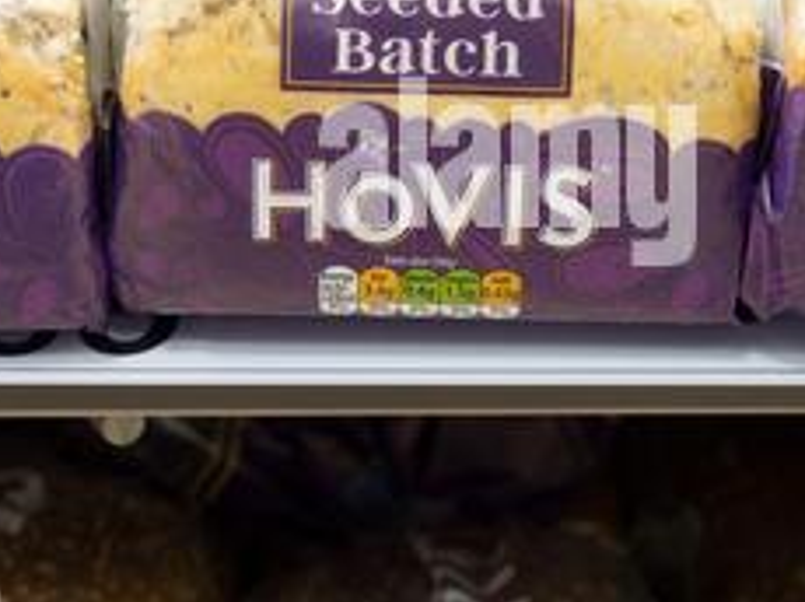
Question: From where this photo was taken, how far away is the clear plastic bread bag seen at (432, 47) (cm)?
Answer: 67.6 cm

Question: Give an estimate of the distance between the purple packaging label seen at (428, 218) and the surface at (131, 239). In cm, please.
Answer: 9.0 cm

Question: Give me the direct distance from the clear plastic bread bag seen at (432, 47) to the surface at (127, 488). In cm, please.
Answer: 27.4 cm

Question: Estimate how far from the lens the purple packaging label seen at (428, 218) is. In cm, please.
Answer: 68.3 cm

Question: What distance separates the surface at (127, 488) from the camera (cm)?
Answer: 86.8 cm

